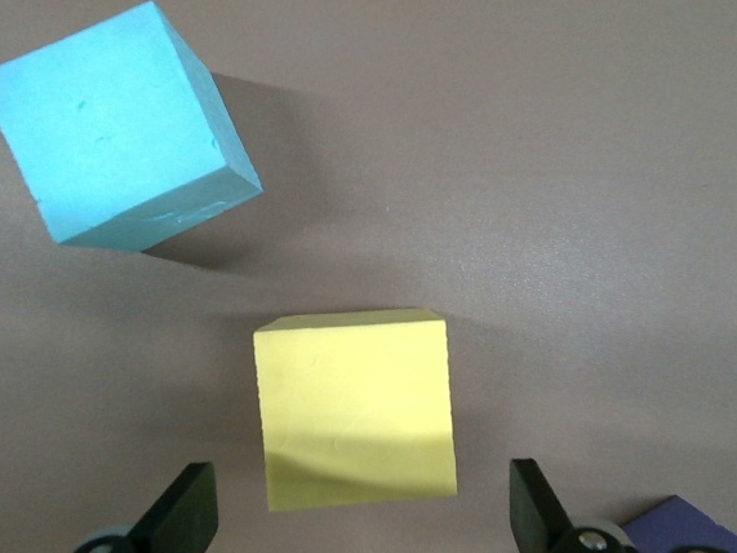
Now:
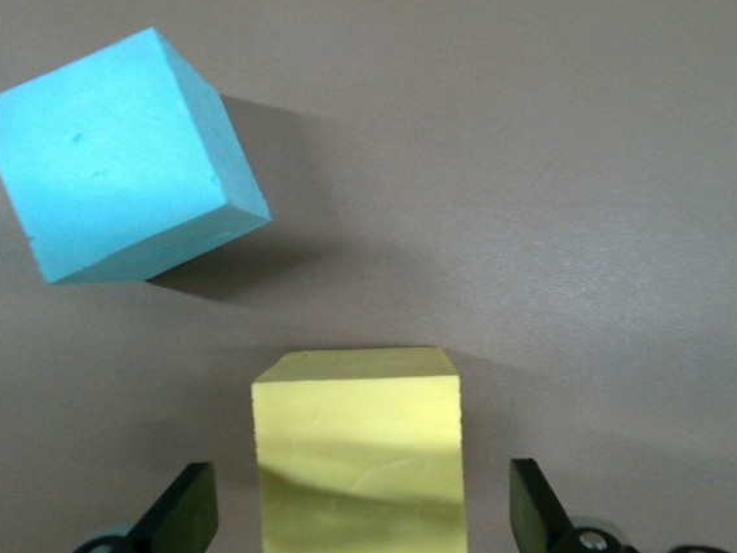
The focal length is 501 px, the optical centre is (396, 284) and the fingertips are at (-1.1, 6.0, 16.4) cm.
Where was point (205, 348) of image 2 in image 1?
[203, 314]
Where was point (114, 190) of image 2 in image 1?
[118, 154]
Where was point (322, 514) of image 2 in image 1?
[321, 457]
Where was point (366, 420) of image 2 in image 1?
[360, 363]
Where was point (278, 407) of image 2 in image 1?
[278, 354]
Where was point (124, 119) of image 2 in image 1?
[126, 87]
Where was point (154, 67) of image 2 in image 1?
[154, 38]
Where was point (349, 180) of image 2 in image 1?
[336, 152]
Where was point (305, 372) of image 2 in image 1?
[301, 325]
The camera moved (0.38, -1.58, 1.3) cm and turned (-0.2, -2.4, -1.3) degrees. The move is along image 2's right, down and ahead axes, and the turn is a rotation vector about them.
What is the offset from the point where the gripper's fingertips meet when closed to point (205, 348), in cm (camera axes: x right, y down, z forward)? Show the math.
Match in image 1: (203, 314)
Lens distortion: small
With the camera's turn undone = (203, 314) rotated by (0.2, 2.4, 1.3) degrees = (226, 308)
Parallax in y = 308 - 348 = -40 px
Pixels from centre = 308 - 284 = 24 px
Depth = (focal length · move down - pixels from centre · move ahead) / parallax = (501 · (-1.58) - 24 · 1.3) / (-40) = (-791.58 - 31.2) / (-40) = -822.78 / (-40) = 20.6 cm
Right of the camera = (x - centre x) · depth / focal length = (205 - 396) · 20.6 / 501 = -7.9 cm
Down from the camera = (y - centre y) · depth / focal length = (348 - 284) · 20.6 / 501 = 2.6 cm
Offset = (right, down, depth) - fingertips = (-7.9, 2.6, 20.6) - (-1.1, 6.0, 16.4) = (-6.8, -3.4, 4.2) cm
Between the fingers? no
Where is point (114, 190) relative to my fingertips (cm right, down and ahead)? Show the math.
Match in image 1: (118, 154)
Lens distortion: small
With the camera's turn undone = (118, 154) rotated by (0.2, 2.4, 1.3) degrees = (148, 149)
Parallax in y = 149 - 190 = -41 px
Pixels from centre = 149 - 284 = -135 px
Depth = (focal length · move down - pixels from centre · move ahead) / parallax = (501 · (-1.58) - (-135) · 1.3) / (-41) = (-791.58 - (-175.5)) / (-41) = -616.08 / (-41) = 15.0 cm
Right of the camera = (x - centre x) · depth / focal length = (114 - 396) · 15.0 / 501 = -8.4 cm
Down from the camera = (y - centre y) · depth / focal length = (190 - 284) · 15.0 / 501 = -2.8 cm
Offset = (right, down, depth) - fingertips = (-8.4, -2.8, 15.0) - (-1.1, 6.0, 16.4) = (-7.3, -8.8, -1.4) cm
Between the fingers? no
